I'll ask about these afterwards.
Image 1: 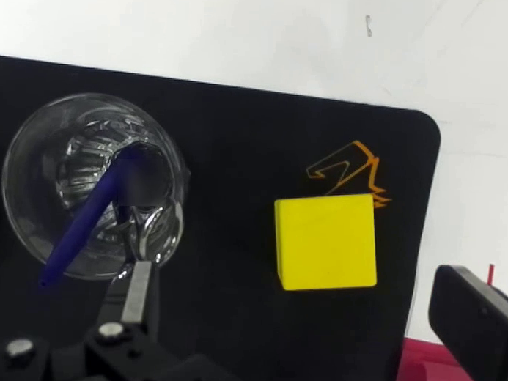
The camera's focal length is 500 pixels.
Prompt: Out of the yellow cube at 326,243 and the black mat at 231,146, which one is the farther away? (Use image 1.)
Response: The black mat.

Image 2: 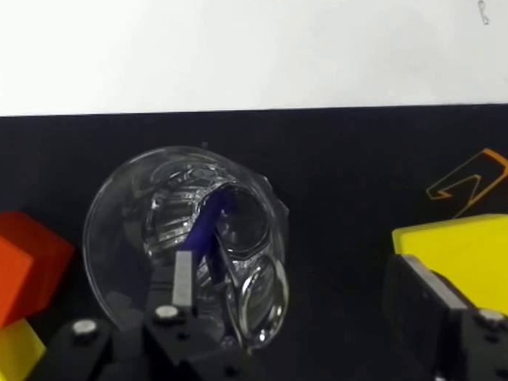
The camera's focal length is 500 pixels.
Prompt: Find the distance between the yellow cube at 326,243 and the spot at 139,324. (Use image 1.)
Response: Approx. 17.2 centimeters.

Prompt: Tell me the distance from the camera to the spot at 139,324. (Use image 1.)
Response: Approx. 11.7 centimeters.

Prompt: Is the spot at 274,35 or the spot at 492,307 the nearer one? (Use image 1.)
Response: The spot at 492,307.

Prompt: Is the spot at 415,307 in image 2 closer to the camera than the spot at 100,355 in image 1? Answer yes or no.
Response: No.

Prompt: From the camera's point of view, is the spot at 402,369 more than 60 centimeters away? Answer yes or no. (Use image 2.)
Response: No.

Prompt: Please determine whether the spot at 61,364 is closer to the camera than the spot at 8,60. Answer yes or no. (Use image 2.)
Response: Yes.

